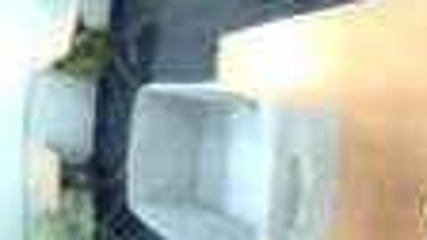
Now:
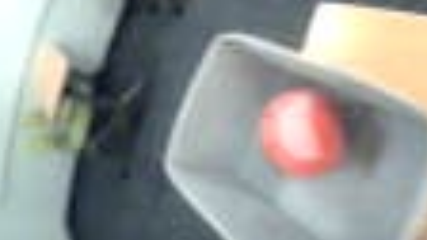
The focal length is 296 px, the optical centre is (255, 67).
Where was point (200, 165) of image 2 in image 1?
[159, 198]
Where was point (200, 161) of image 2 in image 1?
[158, 195]
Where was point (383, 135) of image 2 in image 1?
hidden
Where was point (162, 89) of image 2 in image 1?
hidden
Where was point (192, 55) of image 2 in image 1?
hidden
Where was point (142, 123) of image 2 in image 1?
hidden
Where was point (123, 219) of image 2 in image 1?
out of view
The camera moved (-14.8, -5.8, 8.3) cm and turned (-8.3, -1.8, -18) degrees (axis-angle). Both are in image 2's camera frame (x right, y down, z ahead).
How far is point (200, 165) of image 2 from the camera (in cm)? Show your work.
Same point in image 1: (159, 198)
Lens distortion: too large to triangulate
Depth by eye ≈ 47.9 cm
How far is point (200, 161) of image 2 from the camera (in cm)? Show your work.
Same point in image 1: (158, 195)
Lens distortion: too large to triangulate
Depth by eye ≈ 47.7 cm
